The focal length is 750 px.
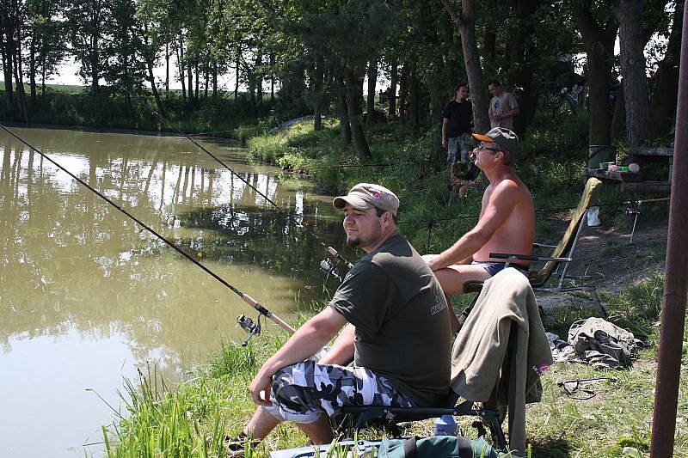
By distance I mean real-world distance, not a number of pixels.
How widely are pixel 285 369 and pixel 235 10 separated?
16110 millimetres

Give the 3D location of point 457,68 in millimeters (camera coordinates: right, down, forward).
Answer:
(2012, -2862, 13375)

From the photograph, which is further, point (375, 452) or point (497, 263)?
point (497, 263)

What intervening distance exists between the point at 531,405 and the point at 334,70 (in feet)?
43.0

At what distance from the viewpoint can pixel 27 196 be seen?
14516 millimetres

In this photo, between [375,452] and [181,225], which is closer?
[375,452]

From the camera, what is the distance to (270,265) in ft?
29.8

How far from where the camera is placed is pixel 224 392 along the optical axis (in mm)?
4422

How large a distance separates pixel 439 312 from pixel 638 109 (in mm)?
6121

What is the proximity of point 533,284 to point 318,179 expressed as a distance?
1280 cm

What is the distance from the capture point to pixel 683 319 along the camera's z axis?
195 cm

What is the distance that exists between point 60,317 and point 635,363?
5.30 metres

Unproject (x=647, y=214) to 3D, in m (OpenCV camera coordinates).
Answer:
(3.03, -0.15, 7.51)

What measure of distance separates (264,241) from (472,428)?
7.50 metres

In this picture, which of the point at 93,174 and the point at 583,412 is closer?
the point at 583,412

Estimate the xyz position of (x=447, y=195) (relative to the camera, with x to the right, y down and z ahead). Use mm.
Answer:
(1463, -473, 10609)

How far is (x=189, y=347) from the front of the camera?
20.3 feet

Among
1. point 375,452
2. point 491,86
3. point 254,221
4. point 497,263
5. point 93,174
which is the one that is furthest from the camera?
point 93,174

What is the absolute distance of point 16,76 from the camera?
41438mm

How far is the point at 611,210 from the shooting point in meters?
8.12

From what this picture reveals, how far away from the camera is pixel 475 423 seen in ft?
9.80

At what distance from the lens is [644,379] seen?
3.62 meters

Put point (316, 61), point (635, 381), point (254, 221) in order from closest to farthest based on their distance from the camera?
point (635, 381) < point (254, 221) < point (316, 61)
